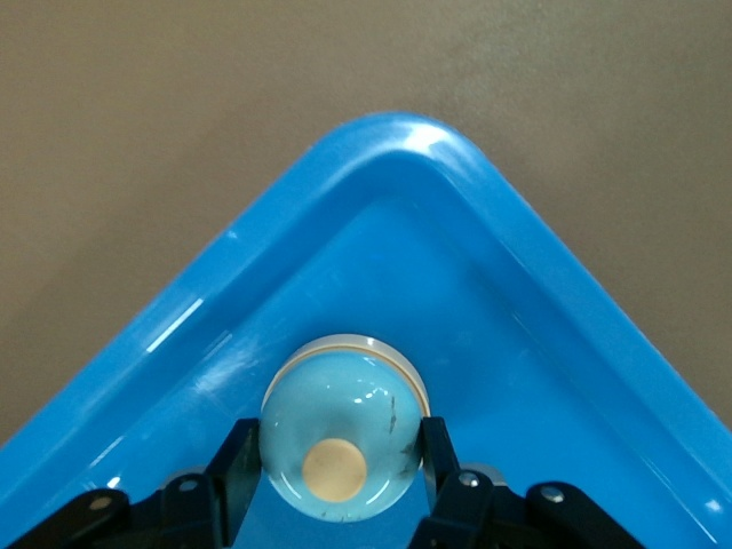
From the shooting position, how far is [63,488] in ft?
0.601

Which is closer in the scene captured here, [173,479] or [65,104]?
[173,479]

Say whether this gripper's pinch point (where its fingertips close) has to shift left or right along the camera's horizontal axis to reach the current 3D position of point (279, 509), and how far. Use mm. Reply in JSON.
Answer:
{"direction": "left", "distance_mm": 26}

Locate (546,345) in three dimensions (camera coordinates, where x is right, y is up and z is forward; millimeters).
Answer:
(68, -27, 169)

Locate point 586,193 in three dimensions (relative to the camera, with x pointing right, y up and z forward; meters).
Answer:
(0.083, 0.032, 0.168)

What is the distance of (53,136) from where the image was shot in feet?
0.574

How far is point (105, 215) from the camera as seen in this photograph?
0.580ft

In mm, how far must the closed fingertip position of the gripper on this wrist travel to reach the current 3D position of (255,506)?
54

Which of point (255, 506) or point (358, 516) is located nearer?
point (358, 516)

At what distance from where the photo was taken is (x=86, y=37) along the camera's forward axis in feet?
0.562

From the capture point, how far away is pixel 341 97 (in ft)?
0.554

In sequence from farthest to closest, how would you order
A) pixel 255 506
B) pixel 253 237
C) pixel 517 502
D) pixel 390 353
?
pixel 255 506
pixel 390 353
pixel 253 237
pixel 517 502

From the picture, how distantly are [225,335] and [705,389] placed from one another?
189 millimetres

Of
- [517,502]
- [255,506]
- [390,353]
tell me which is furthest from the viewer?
[255,506]

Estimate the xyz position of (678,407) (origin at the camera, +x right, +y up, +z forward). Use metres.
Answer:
(0.101, -0.043, 0.142)

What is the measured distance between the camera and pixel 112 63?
0.172 meters

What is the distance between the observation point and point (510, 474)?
0.177m

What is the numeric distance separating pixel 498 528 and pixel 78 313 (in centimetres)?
17.4

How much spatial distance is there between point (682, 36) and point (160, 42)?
7.74 inches

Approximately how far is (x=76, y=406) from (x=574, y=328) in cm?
16.7

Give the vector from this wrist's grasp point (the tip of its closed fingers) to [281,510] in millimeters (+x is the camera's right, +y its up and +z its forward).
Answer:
(-25, -38, 19)

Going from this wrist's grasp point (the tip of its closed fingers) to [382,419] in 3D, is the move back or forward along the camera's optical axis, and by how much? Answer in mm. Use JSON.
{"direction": "back", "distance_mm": 25}

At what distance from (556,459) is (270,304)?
129 mm

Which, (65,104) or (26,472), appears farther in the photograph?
(65,104)

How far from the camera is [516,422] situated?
175mm

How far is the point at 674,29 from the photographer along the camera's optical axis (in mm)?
162

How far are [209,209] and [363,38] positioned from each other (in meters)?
0.089
